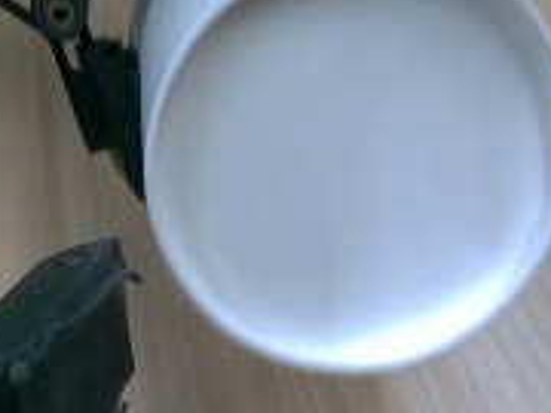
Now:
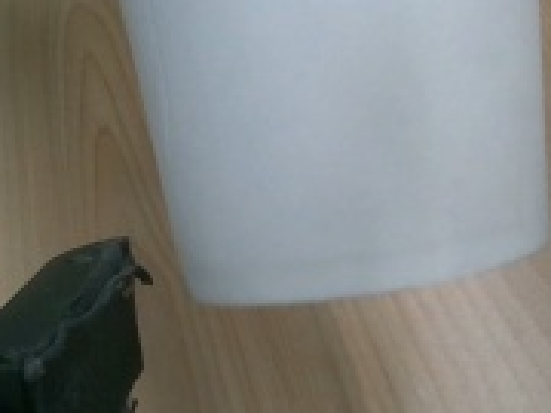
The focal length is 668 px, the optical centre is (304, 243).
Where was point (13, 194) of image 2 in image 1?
[85, 197]
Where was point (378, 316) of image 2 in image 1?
hidden
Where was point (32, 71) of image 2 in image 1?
hidden
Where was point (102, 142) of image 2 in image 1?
hidden
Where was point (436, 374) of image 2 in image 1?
[520, 374]
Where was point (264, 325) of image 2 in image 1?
hidden
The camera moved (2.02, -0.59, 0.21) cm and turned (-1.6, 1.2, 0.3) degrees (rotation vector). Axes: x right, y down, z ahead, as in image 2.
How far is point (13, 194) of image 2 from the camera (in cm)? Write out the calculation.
Match in image 1: (85, 197)
Lens distortion: small
With the camera's turn undone = (85, 197) rotated by (1.6, -1.2, -0.3) degrees = (69, 179)
Parallax in x = 69 − 13 = 56 px
Pixels from centre = 69 − 304 = -235 px
Depth = (focal length × move right − pixels from centre × move ahead) / parallax = (668 × 2.02 − (-235) × 0.21) / 56 = (1349.36 − (-49.35)) / 56 = 1398.71 / 56 = 25.0 cm
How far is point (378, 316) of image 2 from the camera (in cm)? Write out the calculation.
Match in image 1: hidden, so can't triangulate
Depth ≈ 20.1 cm
